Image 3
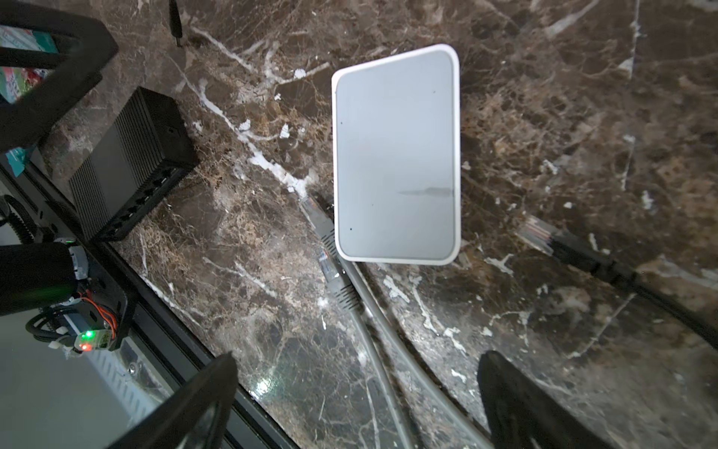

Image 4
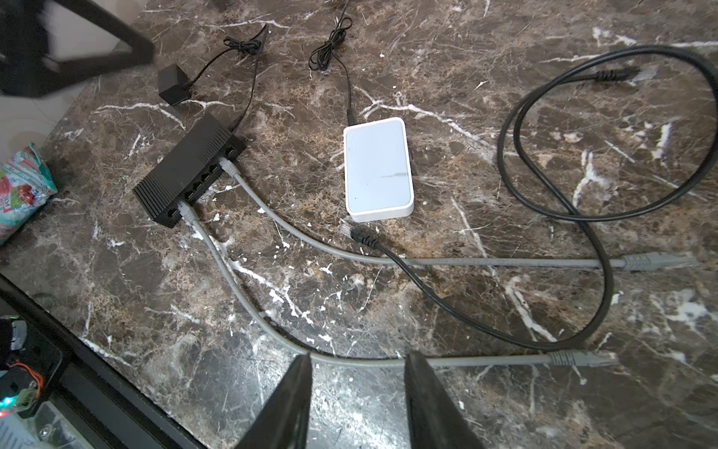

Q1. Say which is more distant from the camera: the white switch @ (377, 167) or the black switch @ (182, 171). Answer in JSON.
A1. {"value": "black switch"}

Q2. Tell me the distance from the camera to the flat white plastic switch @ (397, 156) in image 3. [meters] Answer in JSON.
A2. {"value_m": 0.137}

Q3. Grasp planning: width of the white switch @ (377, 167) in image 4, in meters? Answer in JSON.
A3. {"value_m": 0.069}

